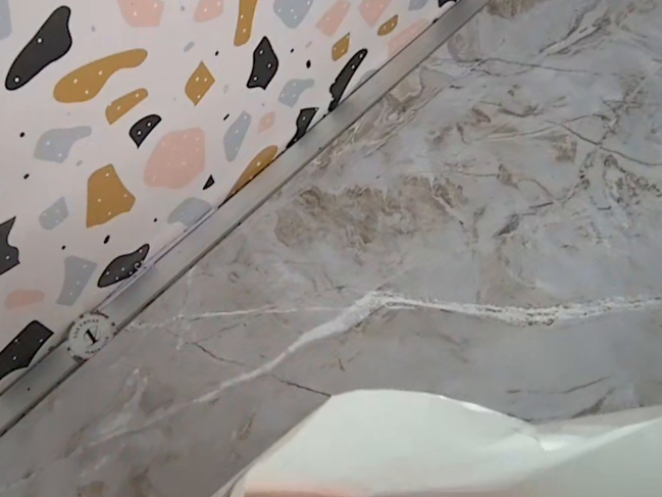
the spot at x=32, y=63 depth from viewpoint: 34.4 cm
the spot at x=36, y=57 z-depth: 34.3 cm
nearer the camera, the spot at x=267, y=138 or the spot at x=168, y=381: the spot at x=168, y=381
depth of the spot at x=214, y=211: 55.6 cm
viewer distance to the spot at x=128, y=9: 37.8 cm
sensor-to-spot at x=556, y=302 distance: 51.0 cm
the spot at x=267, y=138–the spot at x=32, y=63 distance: 25.1 cm
